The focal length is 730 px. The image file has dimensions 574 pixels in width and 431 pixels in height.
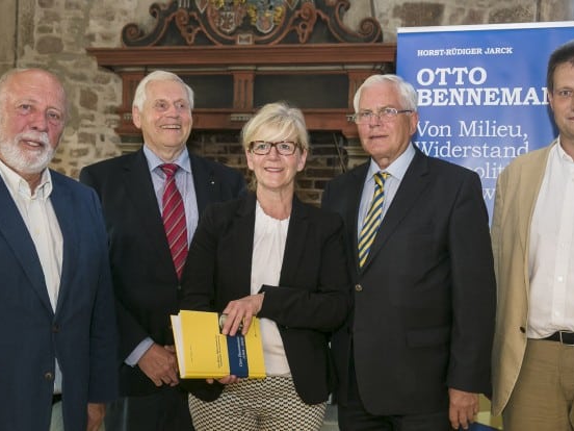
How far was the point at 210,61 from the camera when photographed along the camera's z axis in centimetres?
652

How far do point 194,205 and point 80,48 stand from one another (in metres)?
4.82

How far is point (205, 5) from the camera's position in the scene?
21.8 feet

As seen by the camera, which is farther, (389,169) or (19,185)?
(389,169)

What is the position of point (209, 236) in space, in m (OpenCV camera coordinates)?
(-0.26, 0.07, 2.40)

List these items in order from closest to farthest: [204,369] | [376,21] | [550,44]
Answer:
[204,369]
[550,44]
[376,21]

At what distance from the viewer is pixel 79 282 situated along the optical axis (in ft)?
7.65

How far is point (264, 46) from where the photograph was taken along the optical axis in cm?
636

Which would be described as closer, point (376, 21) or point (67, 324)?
point (67, 324)

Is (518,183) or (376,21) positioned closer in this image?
(518,183)

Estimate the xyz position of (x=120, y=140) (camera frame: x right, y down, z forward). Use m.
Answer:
(-1.61, -0.73, 7.06)

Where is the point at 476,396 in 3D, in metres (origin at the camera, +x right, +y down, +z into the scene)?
(0.66, 0.63, 2.51)

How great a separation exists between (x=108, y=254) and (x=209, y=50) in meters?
4.13

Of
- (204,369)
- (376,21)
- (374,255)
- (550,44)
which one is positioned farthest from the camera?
(376,21)

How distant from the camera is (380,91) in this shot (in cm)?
267

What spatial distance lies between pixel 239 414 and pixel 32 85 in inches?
48.7

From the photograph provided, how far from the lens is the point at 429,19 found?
6.57m

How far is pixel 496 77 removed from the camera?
412 cm

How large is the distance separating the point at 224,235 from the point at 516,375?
3.78 feet

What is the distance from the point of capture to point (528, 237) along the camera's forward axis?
2594mm

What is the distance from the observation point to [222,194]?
3087 mm

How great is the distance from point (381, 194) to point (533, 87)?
1840mm

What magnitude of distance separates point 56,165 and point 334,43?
9.85 feet
